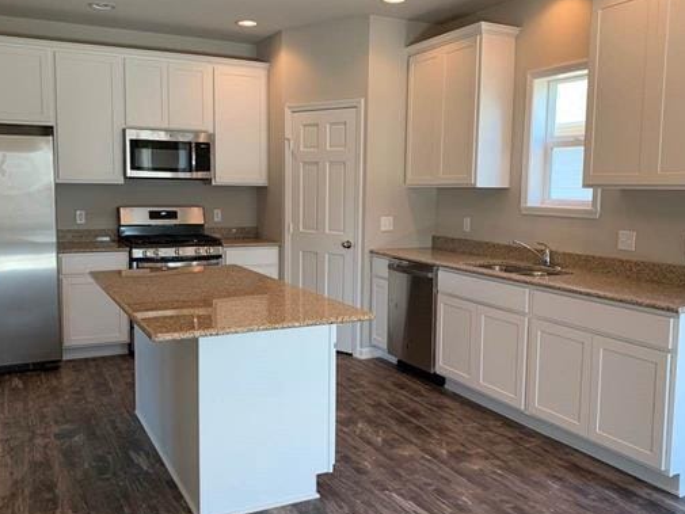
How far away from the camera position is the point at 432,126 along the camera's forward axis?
4850 mm

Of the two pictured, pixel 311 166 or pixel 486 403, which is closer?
pixel 486 403

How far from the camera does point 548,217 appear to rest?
4248 mm

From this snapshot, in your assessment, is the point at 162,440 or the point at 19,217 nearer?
the point at 162,440

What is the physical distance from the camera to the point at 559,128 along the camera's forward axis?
4278 millimetres

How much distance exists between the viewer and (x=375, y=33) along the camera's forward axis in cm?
494

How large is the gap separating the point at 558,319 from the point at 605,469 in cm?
79

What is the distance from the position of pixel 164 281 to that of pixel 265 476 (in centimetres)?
121

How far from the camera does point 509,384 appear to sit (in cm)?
377

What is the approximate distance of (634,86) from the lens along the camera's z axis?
3277 millimetres

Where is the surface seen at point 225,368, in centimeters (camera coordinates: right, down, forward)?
(-49, 46, 260)

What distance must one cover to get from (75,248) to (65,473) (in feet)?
7.80

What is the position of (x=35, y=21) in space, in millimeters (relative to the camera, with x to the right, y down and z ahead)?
(-2567, -1976, 5177)

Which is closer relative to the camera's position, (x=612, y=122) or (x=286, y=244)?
(x=612, y=122)

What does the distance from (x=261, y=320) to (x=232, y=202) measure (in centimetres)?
385

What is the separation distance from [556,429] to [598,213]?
1.33m

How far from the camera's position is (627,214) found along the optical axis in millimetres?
3706

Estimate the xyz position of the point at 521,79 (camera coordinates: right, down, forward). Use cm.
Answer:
(126, -125, 440)

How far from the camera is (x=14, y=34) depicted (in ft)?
16.7

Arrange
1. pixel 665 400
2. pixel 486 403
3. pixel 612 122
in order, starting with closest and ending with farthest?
pixel 665 400 < pixel 612 122 < pixel 486 403

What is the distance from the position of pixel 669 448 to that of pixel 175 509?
2.24 m

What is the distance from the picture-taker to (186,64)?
5.47 metres

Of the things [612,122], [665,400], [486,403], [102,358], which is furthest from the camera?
[102,358]
